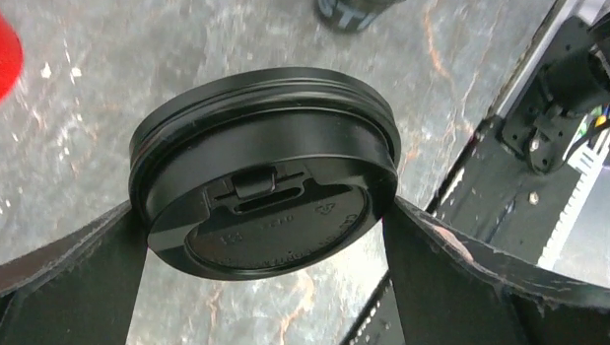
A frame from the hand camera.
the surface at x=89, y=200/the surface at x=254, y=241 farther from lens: the surface at x=89, y=200
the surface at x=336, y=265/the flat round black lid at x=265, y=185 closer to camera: the flat round black lid at x=265, y=185
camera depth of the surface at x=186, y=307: 350 millimetres
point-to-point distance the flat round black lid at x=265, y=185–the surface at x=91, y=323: 52 millimetres
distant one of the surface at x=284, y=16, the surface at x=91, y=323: the surface at x=284, y=16
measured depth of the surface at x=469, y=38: 478 millimetres
